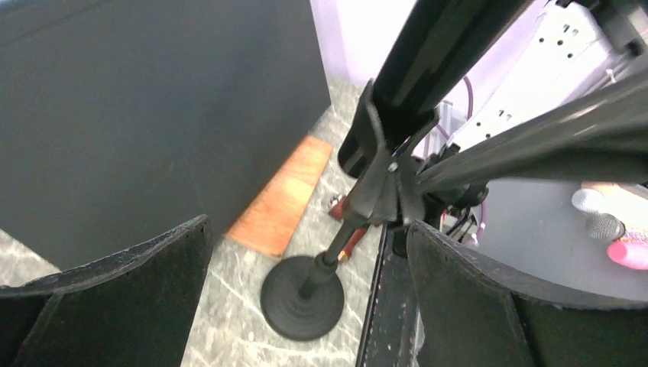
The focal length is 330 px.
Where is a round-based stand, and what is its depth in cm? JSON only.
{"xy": [302, 319], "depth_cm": 41.2}
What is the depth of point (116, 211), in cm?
29.7
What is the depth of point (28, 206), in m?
0.239
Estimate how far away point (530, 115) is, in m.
0.379
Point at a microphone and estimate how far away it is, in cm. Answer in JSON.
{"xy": [604, 225], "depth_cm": 58.4}
